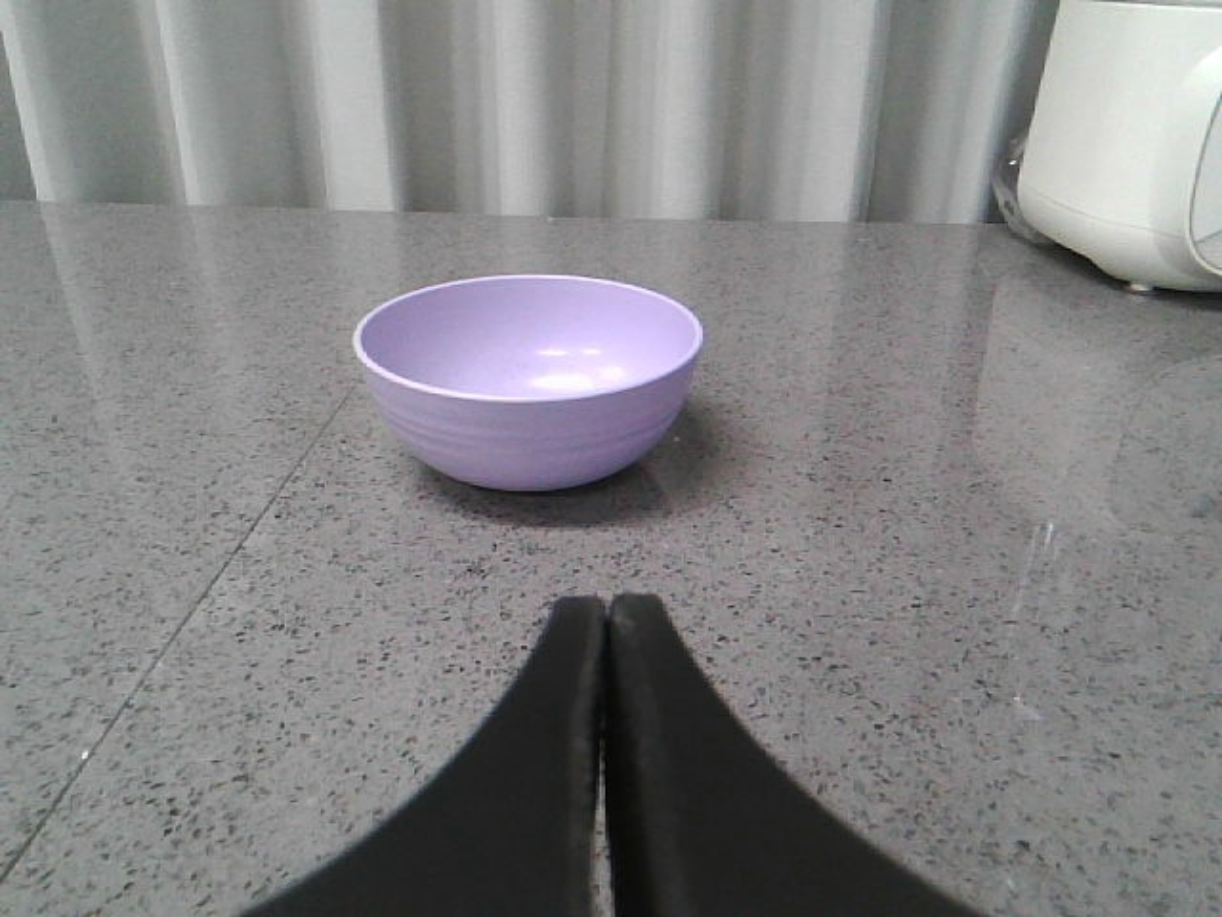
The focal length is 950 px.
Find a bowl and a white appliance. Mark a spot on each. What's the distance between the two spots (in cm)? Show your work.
Bowl: at (529, 377), depth: about 42.6 cm
White appliance: at (1127, 136), depth: about 55.8 cm
Offset across the image: about 36.9 cm
Depth offset = 55.8 - 42.6 = 13.2 cm
Distance = sqrt(offset across the image^2 + depth offset^2) = sqrt(36.9^2 + 13.2^2) = 39.2 cm
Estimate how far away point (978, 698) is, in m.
0.272
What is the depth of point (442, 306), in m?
0.413
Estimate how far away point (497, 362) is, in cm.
42.4
